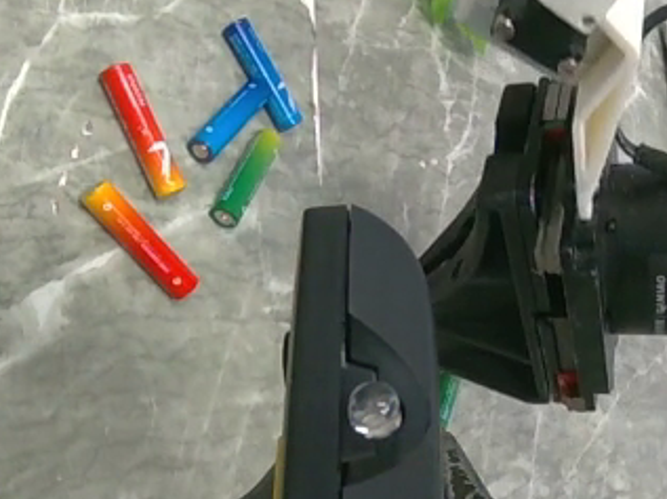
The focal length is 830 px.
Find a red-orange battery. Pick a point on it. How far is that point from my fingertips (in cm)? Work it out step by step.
Where the fingertips would meet: pixel (387, 446), depth ≈ 14.9 cm
Red-orange battery: pixel (120, 85), depth ≈ 26.0 cm
Forward = object depth − fingertip depth = 26.0 − 14.9 = 11.1 cm
Right of the fingertips ≈ -8.9 cm
Down from the fingertips ≈ -10.1 cm
Straight-line distance = √(forward² + right² + down²) = √(11.1² + (-8.9)² + (-10.1)²) = 17.4 cm
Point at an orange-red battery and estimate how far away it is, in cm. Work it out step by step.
Pixel: (108, 205)
Opposite edges: (93, 189), (187, 291)
Span in the image = √((187 − 93)² + (291 − 189)²) = 139 px
Actual span ≈ 4.2 cm
Depth = focal length × actual span ÷ span in the image = 830 × 4.2 ÷ 139 = 25.1 cm
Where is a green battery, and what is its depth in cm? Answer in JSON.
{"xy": [234, 201], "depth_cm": 28.8}
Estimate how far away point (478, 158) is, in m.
0.435
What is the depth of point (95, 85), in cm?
26.2
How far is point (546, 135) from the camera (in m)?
0.243
